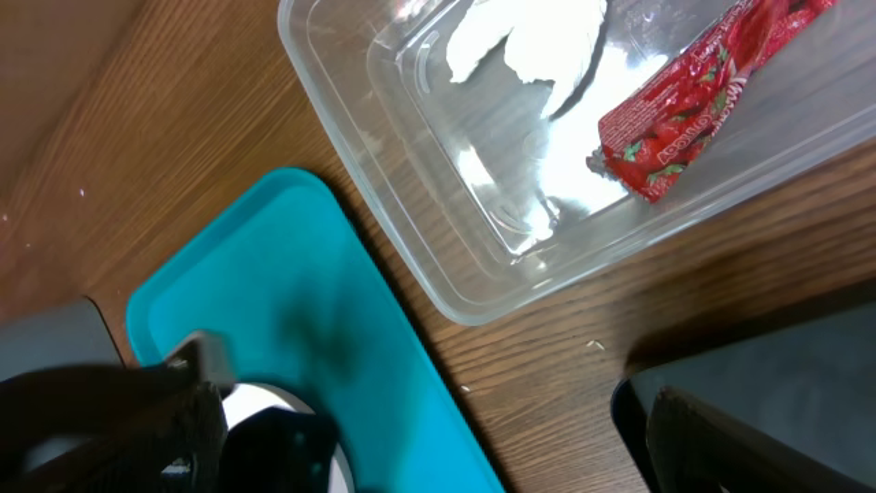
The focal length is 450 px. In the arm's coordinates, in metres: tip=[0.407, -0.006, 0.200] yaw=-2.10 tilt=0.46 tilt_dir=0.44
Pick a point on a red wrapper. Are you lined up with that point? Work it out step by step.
Red wrapper: at (659, 129)
Going straight down, the gripper lands at: (528, 284)
Gap right in the picture ~ 0.050 m
Gap up in the picture ~ 0.069 m
Picture right, in the arm's axes = (cos(yaw), sin(yaw)) = (cos(-2.10), sin(-2.10)) = (-0.505, -0.863)
Picture up, in the arm's axes = (-sin(yaw), cos(yaw)) = (0.863, -0.505)
Move = gap right * picture right + gap up * picture up = 0.050 * (-0.505, -0.863) + 0.069 * (0.863, -0.505) = (0.034, -0.078) m
Target = tip + move = (0.407, -0.006) + (0.034, -0.078) = (0.441, -0.084) m
Length of the move = sqrt(0.034**2 + (-0.078)**2) = 0.085 m
Lined up (within 0.02 m)? 0.085 >= 0.02, so no
